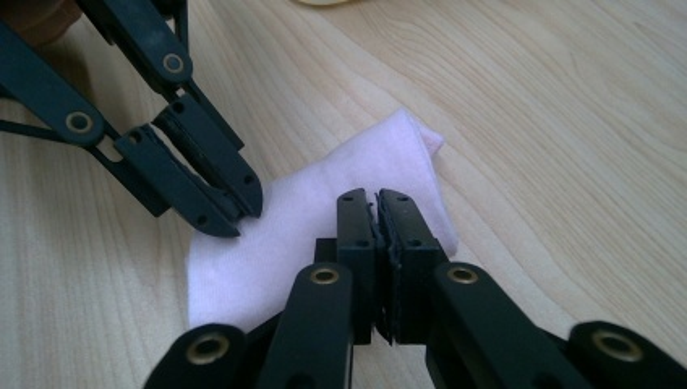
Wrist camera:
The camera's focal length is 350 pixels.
- How far into the scene is point column 647, row 60, counting from the camera? Round it. Spell it out.
- twenty centimetres
- How far into the scene is point column 396, row 200, counting from the camera? Round it. Spell it out.
- eight centimetres
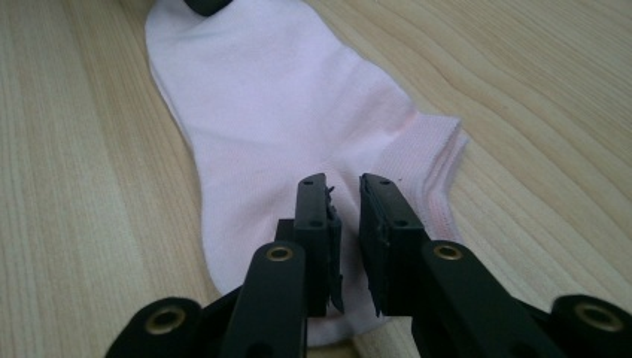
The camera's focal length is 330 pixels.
- How far into the scene is point column 394, row 108, counting from the camera? Round it. Spell it out.
- fourteen centimetres
- How far into the scene is point column 514, row 255, counting from the camera? Round it. Spell it out.
- eleven centimetres
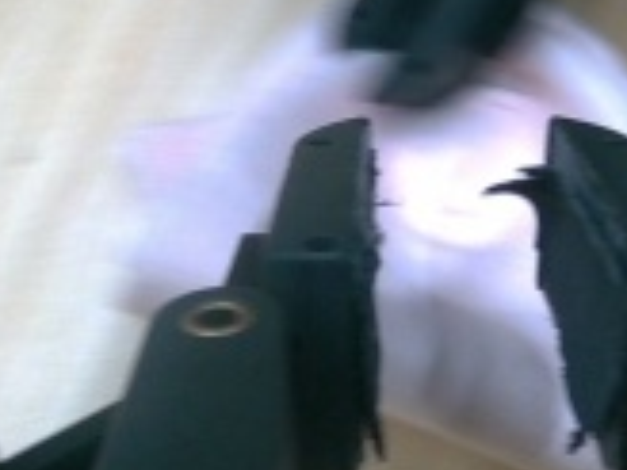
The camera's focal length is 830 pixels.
- How far into the scene is point column 139, row 403, counting from the camera? Round it. Spell it out.
- six centimetres
- How far into the scene is point column 135, row 128, counting from the camera? Round it. Spell it out.
- seventeen centimetres
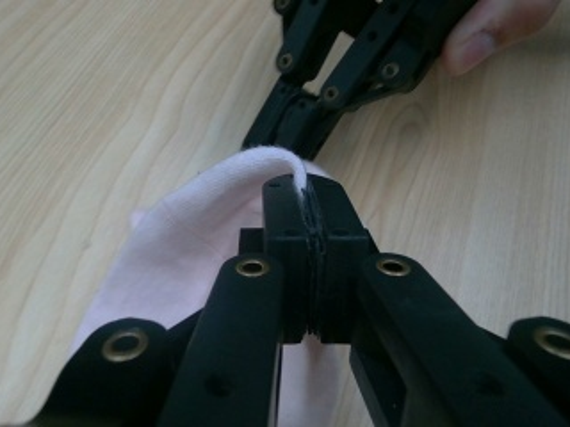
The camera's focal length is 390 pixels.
- How far into the scene is point column 504, row 96, counting from the camera? Round it. Spell it out.
- twenty centimetres
- How far into the scene is point column 266, row 310, counting from the camera? Round it. Spell it out.
- six centimetres
